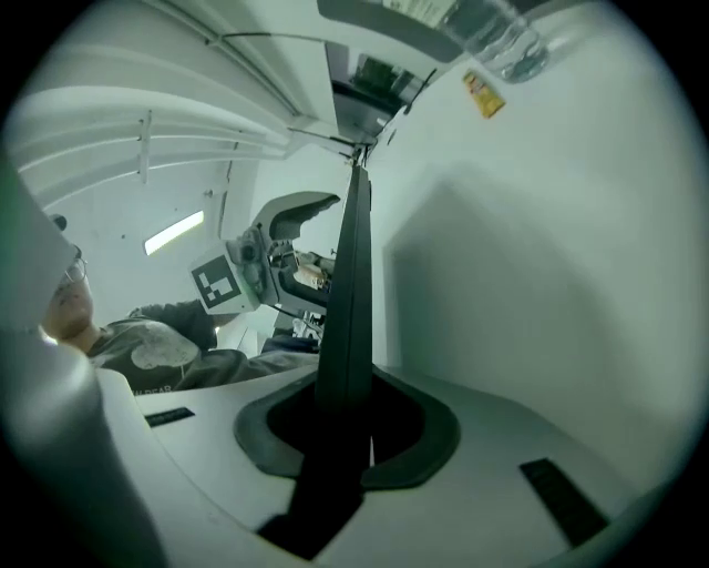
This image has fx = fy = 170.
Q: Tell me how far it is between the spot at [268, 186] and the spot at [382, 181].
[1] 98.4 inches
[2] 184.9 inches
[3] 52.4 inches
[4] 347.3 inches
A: [1] 98.4 inches
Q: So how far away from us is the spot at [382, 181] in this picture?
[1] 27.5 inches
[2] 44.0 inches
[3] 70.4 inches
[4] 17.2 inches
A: [4] 17.2 inches
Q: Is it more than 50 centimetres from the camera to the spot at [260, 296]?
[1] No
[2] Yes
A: [1] No
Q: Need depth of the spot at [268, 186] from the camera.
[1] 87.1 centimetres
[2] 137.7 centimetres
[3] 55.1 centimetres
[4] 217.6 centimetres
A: [4] 217.6 centimetres
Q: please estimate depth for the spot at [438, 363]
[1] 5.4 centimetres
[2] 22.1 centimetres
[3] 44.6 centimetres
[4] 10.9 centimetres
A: [4] 10.9 centimetres
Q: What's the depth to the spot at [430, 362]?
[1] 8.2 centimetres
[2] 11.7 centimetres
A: [2] 11.7 centimetres
